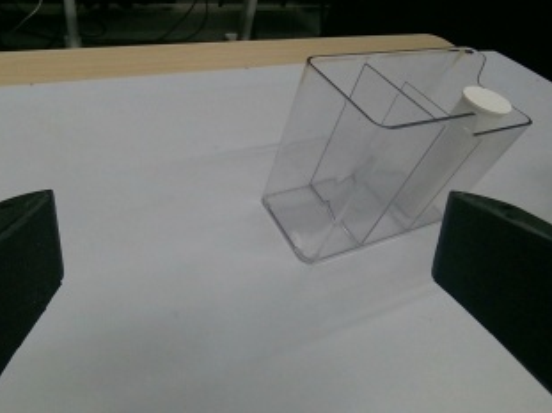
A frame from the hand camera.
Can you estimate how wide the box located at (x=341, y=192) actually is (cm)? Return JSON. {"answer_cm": 14.2}
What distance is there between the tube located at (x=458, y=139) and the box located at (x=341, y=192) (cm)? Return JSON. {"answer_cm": 6.6}
